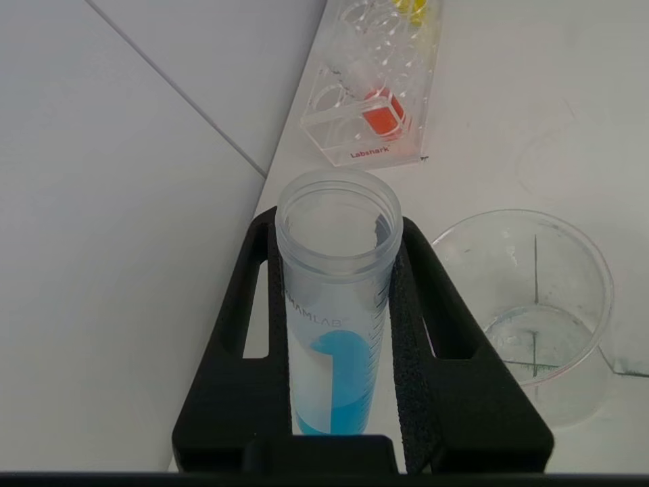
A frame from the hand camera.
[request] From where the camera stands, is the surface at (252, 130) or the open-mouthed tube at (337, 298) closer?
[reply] It looks like the open-mouthed tube at (337, 298) is nearer.
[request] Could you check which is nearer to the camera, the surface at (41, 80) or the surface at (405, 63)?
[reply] It looks like the surface at (41, 80) is nearer.
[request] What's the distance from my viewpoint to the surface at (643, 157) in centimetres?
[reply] Close to 30.3 centimeters.
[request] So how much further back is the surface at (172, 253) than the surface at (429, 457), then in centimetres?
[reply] The surface at (172, 253) is farther by 30.9 centimeters.
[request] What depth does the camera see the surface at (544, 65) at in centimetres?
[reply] Maybe 37.5 centimeters.
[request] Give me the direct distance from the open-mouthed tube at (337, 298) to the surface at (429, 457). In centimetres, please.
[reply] 4.6 centimeters or so.
